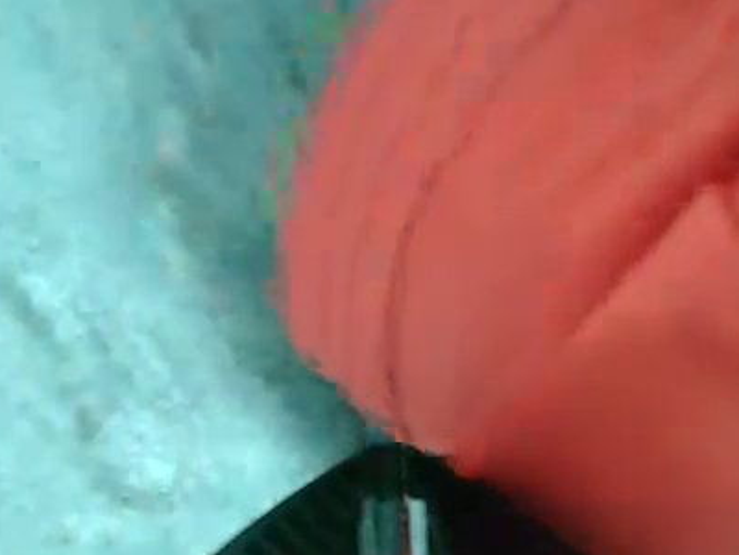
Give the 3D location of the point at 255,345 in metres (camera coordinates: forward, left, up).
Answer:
(0.115, 0.015, -0.009)

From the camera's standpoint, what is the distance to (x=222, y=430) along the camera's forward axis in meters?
0.122

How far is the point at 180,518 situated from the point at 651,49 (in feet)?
0.311

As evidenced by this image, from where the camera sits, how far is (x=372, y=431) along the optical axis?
122 millimetres

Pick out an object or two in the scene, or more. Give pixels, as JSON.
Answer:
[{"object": "red shirt", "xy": [695, 265]}]

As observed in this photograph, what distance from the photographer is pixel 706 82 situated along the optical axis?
0.097m

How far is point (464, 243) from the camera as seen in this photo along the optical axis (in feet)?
0.355

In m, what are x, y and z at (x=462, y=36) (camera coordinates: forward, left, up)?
(0.096, -0.011, 0.027)

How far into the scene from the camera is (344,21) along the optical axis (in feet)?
0.310

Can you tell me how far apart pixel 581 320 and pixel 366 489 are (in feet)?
0.125

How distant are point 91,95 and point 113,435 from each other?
49mm

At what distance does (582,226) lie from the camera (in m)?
0.105

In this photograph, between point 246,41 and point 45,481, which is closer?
point 246,41

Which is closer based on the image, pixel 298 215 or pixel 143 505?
pixel 298 215

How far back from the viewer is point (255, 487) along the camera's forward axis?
5.00 inches

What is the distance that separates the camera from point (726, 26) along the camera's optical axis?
0.095m

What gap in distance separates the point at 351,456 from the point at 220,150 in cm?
4.9
